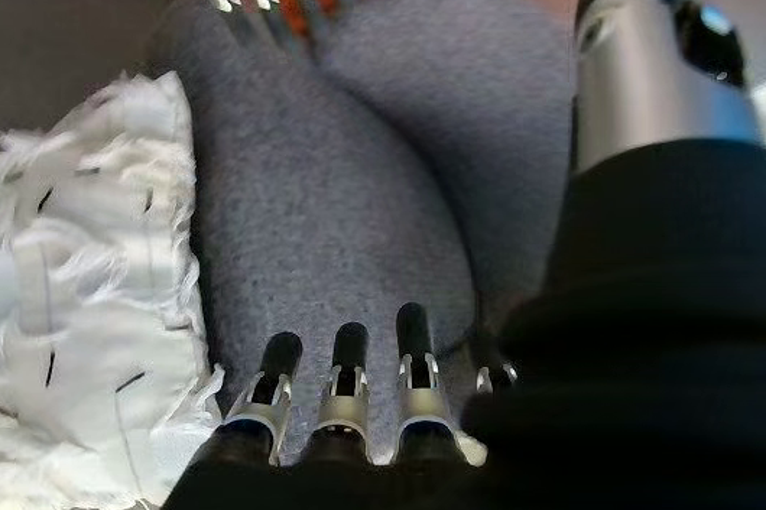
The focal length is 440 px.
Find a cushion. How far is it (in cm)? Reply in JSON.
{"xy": [54, 265], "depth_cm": 37.7}
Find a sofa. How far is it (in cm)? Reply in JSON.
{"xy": [314, 207], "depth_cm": 54.9}
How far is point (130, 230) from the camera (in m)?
0.412
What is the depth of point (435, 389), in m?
0.126
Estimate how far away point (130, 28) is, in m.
1.013
